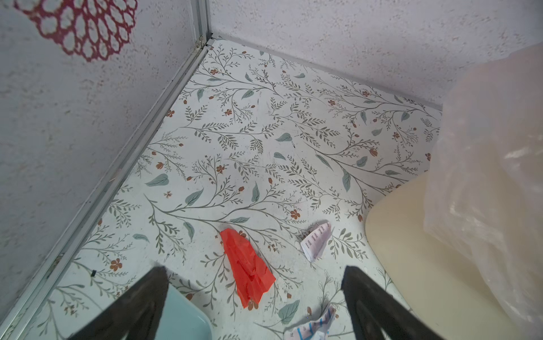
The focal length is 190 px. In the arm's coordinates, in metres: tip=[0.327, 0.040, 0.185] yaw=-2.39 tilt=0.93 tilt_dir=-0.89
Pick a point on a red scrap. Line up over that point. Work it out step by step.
Red scrap: pixel (253, 276)
Going straight down, the gripper lands at: (242, 274)
Gap right in the image ≈ 0.016 m
Gap up in the image ≈ -0.003 m
Image right, in the arm's axes = (cos(yaw), sin(yaw)) = (cos(-2.39), sin(-2.39)) = (-0.731, -0.683)
Image up, in the arm's axes = (-sin(yaw), cos(yaw)) = (0.683, -0.731)
Move = gap right × image right + gap up × image up = 0.016 × (-0.731, -0.683) + (-0.003) × (0.683, -0.731) = (-0.014, -0.009) m
Target = tip + move = (0.327, 0.040) + (-0.014, -0.009) = (0.313, 0.031) m
Distance to move = √((-0.014)² + (-0.009)²) = 0.017 m
Lined up already (within 0.02 m)? 0.017 < 0.02, so yes
